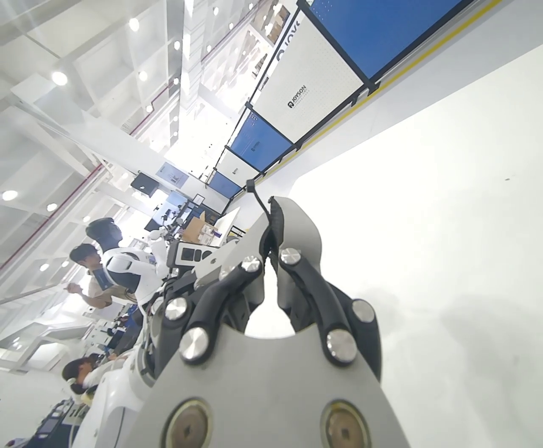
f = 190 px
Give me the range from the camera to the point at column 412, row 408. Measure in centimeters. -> 17.6 centimeters
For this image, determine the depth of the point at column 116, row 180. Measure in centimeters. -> 413.9 centimeters
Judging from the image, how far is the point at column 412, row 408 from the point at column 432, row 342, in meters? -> 0.062 meters
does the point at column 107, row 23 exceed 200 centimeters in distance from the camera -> yes
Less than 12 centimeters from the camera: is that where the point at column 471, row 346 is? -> no
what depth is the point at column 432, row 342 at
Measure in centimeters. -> 19.0 centimeters
